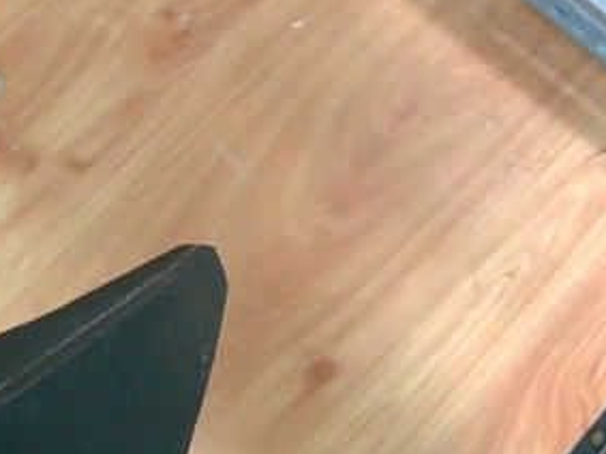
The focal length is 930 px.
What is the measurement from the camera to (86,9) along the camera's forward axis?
0.43 m

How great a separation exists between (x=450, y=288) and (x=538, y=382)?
63 millimetres

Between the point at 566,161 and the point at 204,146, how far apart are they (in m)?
0.17

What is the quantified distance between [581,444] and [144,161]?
0.25 meters

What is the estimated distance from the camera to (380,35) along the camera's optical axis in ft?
1.45

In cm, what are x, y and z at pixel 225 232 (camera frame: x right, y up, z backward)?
(-3.2, -0.2, -43.4)

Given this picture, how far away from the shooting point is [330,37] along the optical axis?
440mm

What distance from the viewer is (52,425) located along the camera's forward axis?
0.334 feet

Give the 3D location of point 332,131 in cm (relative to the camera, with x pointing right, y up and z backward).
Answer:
(1.6, 4.5, -43.9)

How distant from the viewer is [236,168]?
1.428 feet

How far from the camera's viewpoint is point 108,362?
0.11m

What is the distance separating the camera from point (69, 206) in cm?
43.0

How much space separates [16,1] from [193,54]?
79 mm

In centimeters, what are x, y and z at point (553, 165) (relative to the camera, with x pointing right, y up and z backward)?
(12.4, 3.0, -44.5)

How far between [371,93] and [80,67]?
130 millimetres

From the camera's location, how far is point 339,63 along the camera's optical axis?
0.44m

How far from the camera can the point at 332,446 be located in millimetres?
434

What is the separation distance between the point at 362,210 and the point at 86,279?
0.407ft
